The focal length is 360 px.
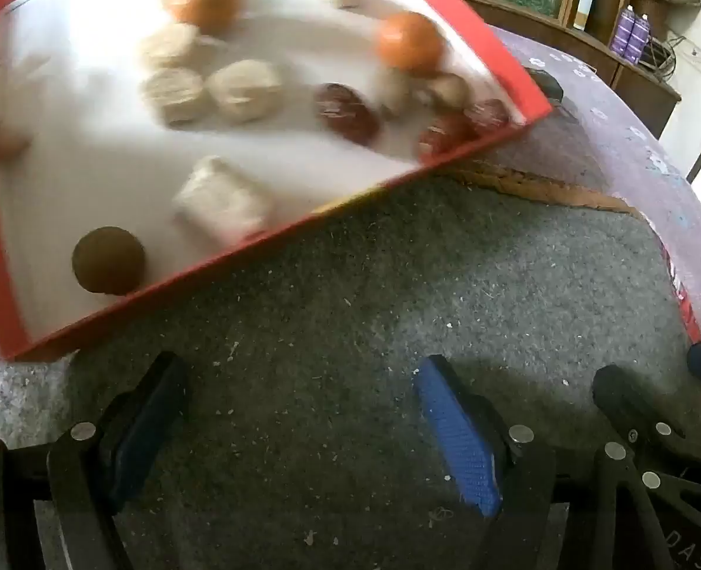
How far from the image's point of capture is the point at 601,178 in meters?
0.23

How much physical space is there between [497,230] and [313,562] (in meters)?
0.16

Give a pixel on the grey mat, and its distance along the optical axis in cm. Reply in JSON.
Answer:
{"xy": [364, 299], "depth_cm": 13.8}

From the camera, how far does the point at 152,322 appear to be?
0.12 m

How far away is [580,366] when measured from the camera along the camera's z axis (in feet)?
0.43

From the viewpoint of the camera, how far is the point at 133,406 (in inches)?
2.94

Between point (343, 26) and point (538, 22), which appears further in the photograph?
point (538, 22)

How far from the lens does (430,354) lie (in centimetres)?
12.9

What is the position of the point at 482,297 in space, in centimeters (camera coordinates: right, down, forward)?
(5.6, 0.5, 14.6)

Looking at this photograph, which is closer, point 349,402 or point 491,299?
point 349,402

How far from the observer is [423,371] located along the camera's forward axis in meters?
0.11

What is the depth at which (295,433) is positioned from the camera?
10.7 cm

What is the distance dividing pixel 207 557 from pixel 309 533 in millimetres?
32

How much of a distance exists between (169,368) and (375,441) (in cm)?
6.8

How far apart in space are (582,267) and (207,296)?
0.593 feet

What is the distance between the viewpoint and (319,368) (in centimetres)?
12.1

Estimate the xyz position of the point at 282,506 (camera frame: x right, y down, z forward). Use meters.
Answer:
(-0.018, 0.067, 0.092)

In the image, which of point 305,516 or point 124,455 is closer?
point 124,455
